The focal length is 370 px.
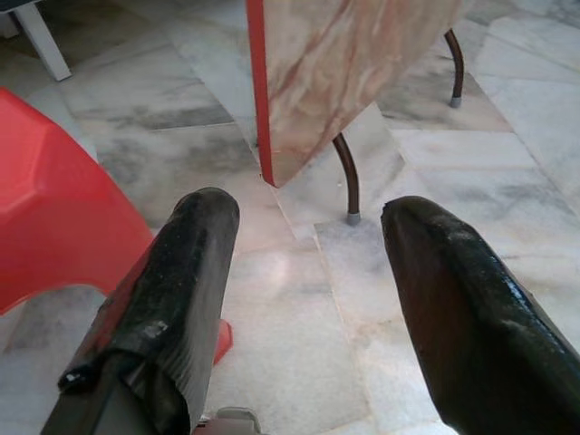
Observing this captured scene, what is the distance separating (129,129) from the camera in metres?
0.817

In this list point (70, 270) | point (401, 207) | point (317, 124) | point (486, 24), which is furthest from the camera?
point (486, 24)

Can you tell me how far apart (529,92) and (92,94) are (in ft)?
3.652

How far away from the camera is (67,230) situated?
21.4cm

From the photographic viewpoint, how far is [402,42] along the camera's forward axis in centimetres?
52.0

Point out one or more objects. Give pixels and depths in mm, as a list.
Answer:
- marble floor (299, 300): 620 mm

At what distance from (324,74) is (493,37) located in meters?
1.012

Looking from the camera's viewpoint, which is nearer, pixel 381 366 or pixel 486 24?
pixel 381 366

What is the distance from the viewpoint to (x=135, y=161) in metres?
0.773

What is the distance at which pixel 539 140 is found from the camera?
88.0cm

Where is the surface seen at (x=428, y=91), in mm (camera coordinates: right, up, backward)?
(359, 314, -950)

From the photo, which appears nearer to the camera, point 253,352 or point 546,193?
point 253,352

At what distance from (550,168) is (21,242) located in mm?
983

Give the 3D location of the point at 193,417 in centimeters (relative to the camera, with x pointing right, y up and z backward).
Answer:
(-2.1, -4.5, -8.1)

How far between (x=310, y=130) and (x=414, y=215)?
0.361 metres

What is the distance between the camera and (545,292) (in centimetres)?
66.1

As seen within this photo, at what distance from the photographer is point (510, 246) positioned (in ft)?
2.324

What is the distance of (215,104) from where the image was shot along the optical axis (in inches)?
34.37
